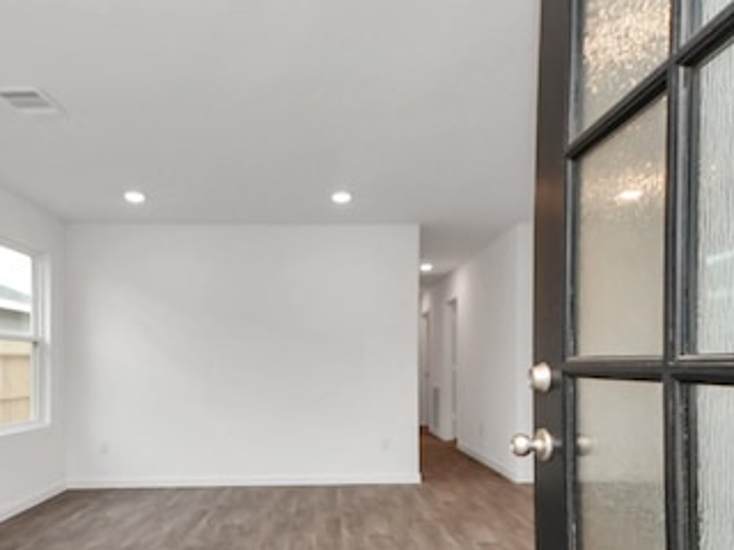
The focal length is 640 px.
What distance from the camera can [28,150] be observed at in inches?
150

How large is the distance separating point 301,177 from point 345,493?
2620mm

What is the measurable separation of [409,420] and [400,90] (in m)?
3.44

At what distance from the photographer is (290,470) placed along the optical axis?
5601 millimetres

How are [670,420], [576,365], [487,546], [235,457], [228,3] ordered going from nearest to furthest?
[670,420], [576,365], [228,3], [487,546], [235,457]

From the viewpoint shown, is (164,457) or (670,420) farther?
(164,457)

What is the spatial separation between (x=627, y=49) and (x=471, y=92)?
2279 millimetres

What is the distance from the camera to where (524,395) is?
5934 mm

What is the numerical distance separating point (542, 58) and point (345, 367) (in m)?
4.81

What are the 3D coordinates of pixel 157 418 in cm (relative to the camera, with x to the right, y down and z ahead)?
(-188, 129, 555)

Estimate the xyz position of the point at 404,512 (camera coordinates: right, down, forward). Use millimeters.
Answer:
(280, 1769, 4589)

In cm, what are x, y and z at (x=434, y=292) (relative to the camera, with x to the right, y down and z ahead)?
(101, 30, 974)

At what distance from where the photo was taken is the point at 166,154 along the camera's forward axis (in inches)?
154

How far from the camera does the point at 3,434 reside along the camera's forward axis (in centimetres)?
443

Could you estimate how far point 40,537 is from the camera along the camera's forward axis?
151 inches

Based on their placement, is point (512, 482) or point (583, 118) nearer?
point (583, 118)

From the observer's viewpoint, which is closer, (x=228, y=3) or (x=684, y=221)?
(x=684, y=221)

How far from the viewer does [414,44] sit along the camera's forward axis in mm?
2675

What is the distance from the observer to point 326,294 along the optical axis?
582 centimetres

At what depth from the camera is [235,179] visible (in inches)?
175

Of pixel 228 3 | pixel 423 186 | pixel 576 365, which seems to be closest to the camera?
pixel 576 365

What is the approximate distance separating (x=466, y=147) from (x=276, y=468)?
330 centimetres

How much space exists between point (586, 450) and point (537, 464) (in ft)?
0.48
